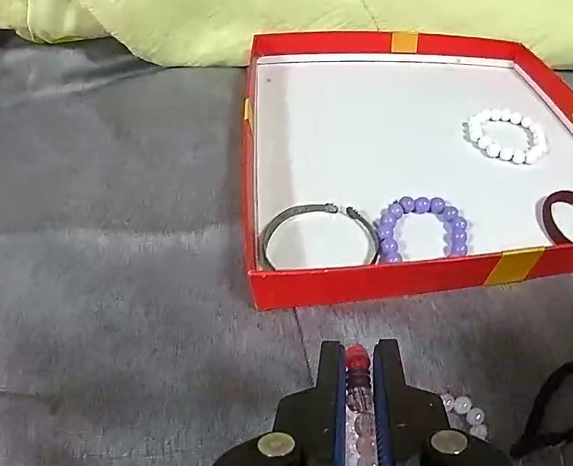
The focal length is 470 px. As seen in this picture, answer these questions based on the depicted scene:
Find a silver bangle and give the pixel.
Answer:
(318, 238)

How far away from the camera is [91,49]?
0.428 m

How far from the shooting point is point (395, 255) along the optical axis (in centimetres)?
23.9

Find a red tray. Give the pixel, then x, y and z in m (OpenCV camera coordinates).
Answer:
[375, 285], at (0.043, 0.025, 0.219)

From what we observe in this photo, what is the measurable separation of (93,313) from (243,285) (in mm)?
83

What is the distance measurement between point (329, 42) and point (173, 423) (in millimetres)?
340

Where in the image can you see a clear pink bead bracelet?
(358, 423)

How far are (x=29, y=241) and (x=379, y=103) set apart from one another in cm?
27.4

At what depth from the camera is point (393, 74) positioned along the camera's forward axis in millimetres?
383

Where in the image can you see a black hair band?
(560,406)

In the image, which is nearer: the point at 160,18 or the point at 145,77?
the point at 160,18

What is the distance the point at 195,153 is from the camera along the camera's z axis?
32.4 centimetres

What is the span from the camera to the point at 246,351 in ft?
0.699

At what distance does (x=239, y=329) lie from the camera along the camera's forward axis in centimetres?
22.2

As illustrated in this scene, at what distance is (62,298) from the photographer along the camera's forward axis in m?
0.237

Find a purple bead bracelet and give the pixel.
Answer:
(422, 228)

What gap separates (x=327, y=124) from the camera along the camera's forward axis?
1.087 feet

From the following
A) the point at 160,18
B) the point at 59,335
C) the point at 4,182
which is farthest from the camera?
the point at 160,18

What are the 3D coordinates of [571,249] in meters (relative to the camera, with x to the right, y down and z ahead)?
(0.149, 0.009, 0.211)

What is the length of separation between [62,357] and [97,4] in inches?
11.91

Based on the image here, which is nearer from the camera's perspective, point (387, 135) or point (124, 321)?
point (124, 321)

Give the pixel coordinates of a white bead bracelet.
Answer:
(507, 137)

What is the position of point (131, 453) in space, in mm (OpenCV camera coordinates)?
(-70, 94, 177)
